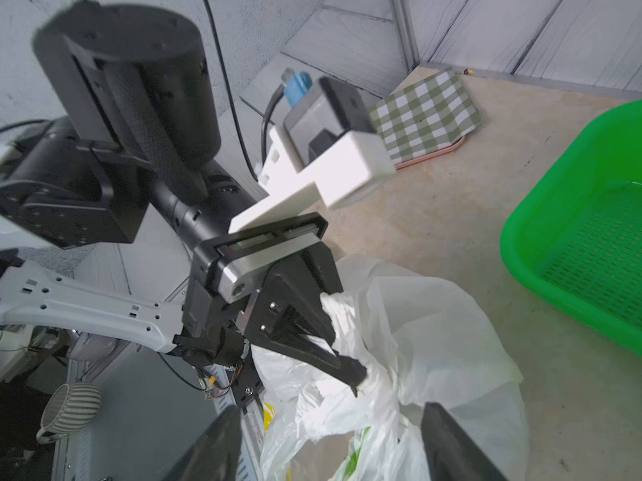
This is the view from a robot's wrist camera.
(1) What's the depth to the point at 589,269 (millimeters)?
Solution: approximately 312 mm
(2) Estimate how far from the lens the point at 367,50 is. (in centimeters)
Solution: approximately 68.1 cm
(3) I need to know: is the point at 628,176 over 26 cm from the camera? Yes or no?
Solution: yes
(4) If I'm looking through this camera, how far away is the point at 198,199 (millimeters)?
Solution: approximately 174 mm
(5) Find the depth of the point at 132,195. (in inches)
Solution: approximately 7.9 in
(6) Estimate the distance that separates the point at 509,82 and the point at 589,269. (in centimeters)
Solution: approximately 38.1 cm
